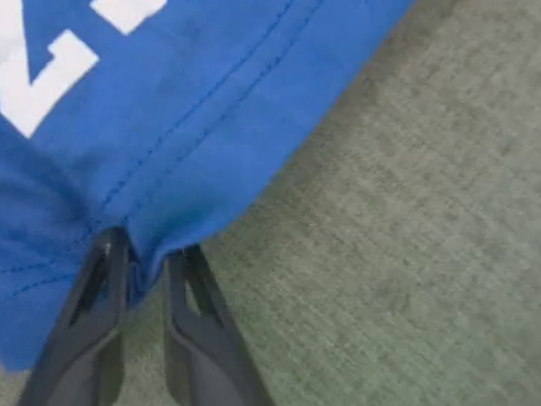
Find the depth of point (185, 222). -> approx. 0.096 metres
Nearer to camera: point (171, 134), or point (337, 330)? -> point (171, 134)
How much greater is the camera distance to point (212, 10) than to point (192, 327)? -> approx. 0.028 metres
